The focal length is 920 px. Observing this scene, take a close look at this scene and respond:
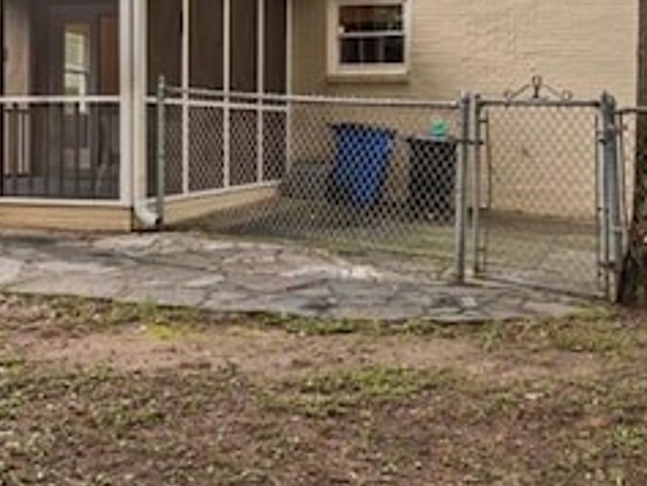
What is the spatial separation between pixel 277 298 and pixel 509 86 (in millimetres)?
5367

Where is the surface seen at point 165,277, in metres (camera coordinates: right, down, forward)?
(-1.00, 0.20, 5.85)

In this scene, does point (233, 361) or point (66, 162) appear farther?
point (66, 162)

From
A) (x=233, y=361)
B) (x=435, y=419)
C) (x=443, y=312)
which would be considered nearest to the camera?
(x=435, y=419)

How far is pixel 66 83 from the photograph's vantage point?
29.4 ft

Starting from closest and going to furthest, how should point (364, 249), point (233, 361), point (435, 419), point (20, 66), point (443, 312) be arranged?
point (435, 419) → point (233, 361) → point (443, 312) → point (364, 249) → point (20, 66)

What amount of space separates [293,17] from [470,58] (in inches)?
83.6

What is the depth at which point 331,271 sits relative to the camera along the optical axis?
6.19 meters

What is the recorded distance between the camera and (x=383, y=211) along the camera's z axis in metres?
9.51

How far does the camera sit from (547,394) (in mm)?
3735

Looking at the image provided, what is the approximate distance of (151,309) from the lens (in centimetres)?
506

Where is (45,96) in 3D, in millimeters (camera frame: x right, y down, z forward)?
(-2537, -1331, 8164)

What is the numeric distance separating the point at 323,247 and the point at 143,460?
4.28m

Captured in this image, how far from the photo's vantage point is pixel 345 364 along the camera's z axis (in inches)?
161

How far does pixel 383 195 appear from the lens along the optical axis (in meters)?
9.75

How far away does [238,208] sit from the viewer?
9173 mm

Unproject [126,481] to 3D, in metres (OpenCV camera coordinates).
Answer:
(-0.59, 0.70, 2.84)

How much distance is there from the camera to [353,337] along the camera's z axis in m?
4.63

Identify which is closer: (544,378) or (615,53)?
(544,378)

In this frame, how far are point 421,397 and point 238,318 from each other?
60.3 inches

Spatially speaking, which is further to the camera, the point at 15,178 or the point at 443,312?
the point at 15,178

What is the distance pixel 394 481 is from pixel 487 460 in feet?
1.19

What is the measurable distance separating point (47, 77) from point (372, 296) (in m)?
4.96
